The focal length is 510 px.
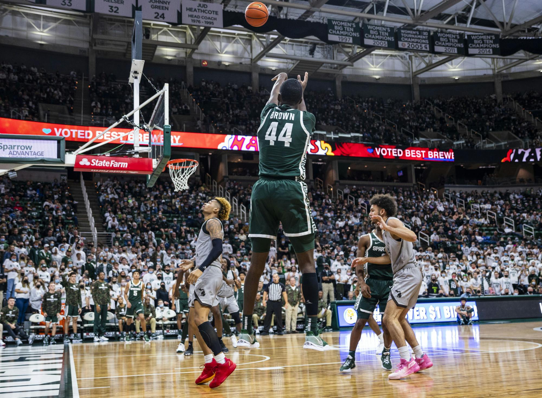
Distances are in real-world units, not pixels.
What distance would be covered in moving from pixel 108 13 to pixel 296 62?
16.1m

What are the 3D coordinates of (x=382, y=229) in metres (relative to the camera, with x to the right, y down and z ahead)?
(1.33, 0.37, 6.10)

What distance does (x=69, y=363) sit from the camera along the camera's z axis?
7953 millimetres

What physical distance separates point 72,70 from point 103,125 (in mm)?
8665

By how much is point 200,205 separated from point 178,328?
10574 millimetres

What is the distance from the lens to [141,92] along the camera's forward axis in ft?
101

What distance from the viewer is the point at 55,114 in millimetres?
25391

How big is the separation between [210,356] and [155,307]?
34.0 ft

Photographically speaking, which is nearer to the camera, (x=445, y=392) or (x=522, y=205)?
(x=445, y=392)

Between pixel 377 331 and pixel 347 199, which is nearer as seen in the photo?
pixel 377 331

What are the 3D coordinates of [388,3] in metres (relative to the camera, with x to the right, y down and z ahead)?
(6.92, -11.50, 29.95)

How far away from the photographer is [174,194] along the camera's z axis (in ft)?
82.9

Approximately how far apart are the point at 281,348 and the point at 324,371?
3.88 m

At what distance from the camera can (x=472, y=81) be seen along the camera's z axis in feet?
132

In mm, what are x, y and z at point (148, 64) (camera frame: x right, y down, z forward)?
(-8187, -9060, 34156)

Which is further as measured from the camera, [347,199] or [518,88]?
[518,88]

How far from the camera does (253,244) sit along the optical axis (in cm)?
471

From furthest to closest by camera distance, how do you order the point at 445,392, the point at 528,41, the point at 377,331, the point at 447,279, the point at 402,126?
the point at 402,126 → the point at 528,41 → the point at 447,279 → the point at 377,331 → the point at 445,392

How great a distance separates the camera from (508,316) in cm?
1745

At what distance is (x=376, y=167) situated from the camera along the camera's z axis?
37438mm

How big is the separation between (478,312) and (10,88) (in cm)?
2455

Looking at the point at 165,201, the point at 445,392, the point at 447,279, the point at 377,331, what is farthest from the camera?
the point at 165,201

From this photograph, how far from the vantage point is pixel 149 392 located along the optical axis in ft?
14.9
